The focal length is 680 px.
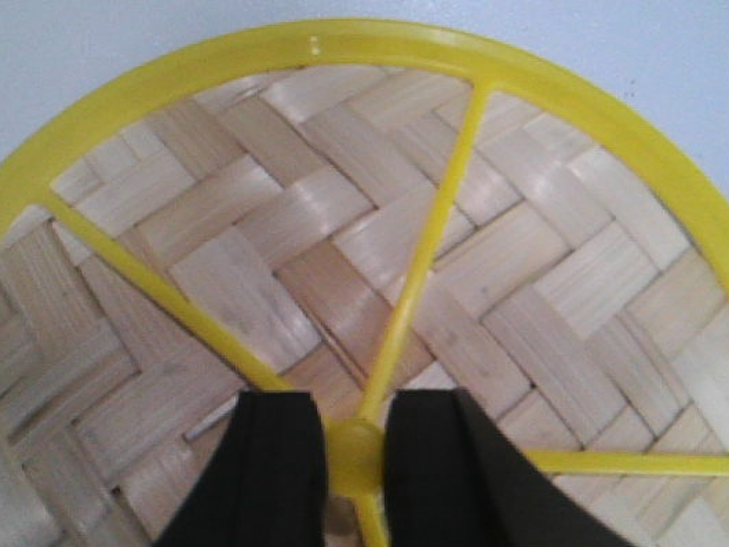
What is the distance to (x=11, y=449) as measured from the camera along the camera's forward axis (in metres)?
0.135

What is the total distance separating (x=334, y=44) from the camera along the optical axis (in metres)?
0.167

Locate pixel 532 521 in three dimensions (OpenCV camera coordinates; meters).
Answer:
(0.019, 0.029, 0.080)

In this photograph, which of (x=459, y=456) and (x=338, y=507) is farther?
(x=338, y=507)

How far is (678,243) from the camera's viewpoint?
0.164 meters

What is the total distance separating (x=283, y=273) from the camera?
140 mm

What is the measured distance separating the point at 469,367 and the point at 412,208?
0.036 m

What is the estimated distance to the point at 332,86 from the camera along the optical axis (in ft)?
0.535

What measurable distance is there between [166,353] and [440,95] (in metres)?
0.088

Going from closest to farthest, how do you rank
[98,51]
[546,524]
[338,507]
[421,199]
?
[546,524]
[338,507]
[421,199]
[98,51]

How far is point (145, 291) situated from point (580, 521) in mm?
96

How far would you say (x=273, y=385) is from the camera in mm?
133

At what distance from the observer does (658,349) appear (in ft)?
0.502

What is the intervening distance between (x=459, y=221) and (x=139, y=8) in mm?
230

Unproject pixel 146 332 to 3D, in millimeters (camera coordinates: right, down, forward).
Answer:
(-44, 12, 138)

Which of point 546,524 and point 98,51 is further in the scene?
point 98,51

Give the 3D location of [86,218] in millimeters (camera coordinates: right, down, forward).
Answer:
(-62, -12, 149)

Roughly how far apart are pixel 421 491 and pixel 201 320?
0.063m

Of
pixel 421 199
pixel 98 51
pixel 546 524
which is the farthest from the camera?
pixel 98 51

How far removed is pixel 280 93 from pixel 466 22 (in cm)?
18.8

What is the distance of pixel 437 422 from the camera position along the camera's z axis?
0.352 feet

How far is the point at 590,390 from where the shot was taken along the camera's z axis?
14.5 centimetres

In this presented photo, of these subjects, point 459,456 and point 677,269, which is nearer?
point 459,456
